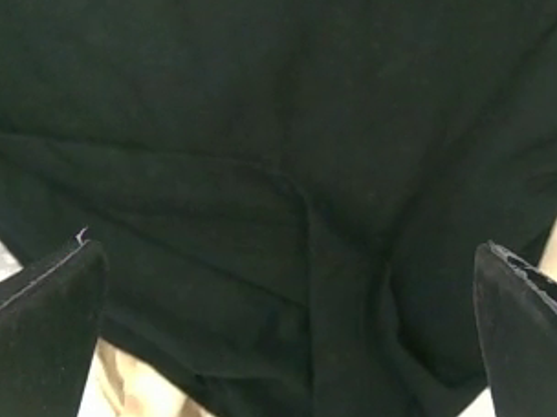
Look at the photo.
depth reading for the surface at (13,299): 11.1 centimeters.
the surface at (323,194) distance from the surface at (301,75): 4.4 centimeters.
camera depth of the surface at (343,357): 26.2 centimeters.
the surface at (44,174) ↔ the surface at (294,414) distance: 12.5 centimeters.
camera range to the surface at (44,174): 26.1 centimeters.
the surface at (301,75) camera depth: 25.3 centimeters.
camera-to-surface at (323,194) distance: 26.0 centimeters.
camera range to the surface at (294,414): 26.8 centimeters.
